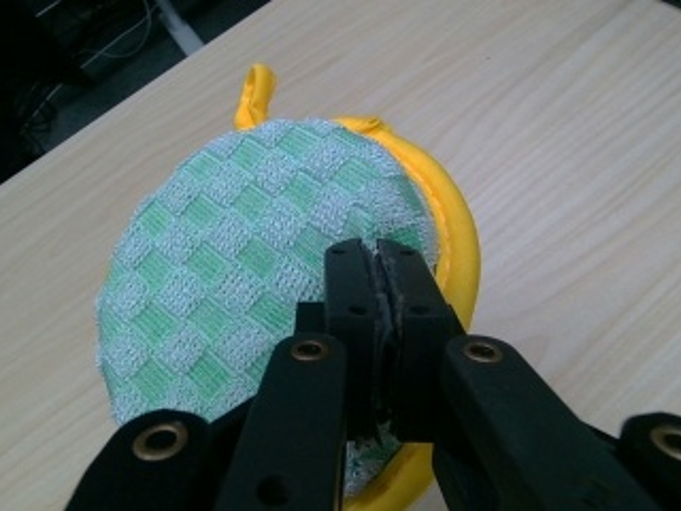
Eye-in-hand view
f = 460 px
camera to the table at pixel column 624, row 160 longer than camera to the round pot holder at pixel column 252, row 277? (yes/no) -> yes
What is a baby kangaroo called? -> A joey
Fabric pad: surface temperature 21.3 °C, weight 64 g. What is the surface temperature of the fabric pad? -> 21.3 °C
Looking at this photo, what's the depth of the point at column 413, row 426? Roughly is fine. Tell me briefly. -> It's roughly 8 cm from the lens.
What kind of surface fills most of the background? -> A light wood-grain tabletop
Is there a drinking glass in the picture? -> No
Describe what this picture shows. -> A black robot gripper is over a round, checkered fabric pad with yellow edging and a loop, on a flat surface.
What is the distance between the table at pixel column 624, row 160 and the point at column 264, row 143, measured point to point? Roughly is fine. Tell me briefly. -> I'd say 21 cm.
